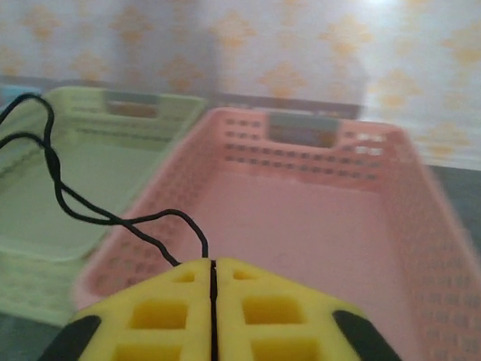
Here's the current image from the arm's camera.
Question: how much distance between gripper fingers and the yellow-green perforated plastic basket at pixel (130, 101)
Roughly is fine. Spell it out.
Answer: forty centimetres

Question: how much distance between gripper fingers and the pink perforated plastic basket at pixel (373, 139)
Roughly is fine. Spell it out.
Answer: thirty-four centimetres

